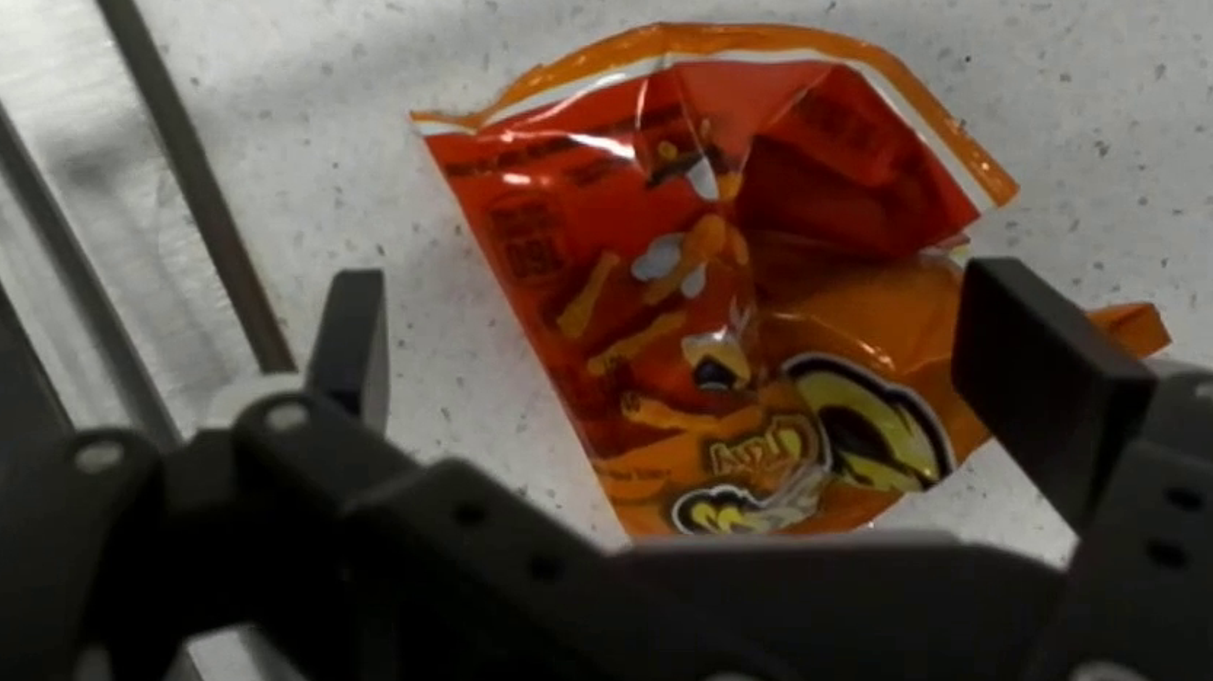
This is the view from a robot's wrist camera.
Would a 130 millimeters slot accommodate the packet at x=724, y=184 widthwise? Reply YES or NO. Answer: YES
